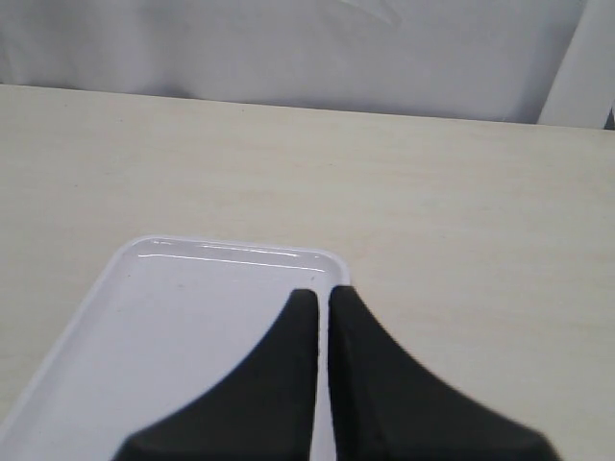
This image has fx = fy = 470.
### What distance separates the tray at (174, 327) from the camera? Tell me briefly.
The depth of the tray at (174, 327) is 0.361 metres.

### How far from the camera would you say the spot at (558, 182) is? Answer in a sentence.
Looking through the camera, the spot at (558, 182) is about 0.548 metres away.

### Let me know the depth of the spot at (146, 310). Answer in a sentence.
Measured from the camera, the spot at (146, 310) is 0.373 metres away.

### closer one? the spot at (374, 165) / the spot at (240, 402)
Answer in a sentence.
Depth-wise, of the spot at (374, 165) and the spot at (240, 402), the nearer is the spot at (240, 402).

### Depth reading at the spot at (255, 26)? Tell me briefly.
The spot at (255, 26) is at a depth of 0.620 metres.

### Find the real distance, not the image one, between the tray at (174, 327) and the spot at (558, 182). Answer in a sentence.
The actual distance between the tray at (174, 327) and the spot at (558, 182) is close to 0.449 metres.

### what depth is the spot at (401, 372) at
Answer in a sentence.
The picture puts the spot at (401, 372) at a depth of 0.076 metres.

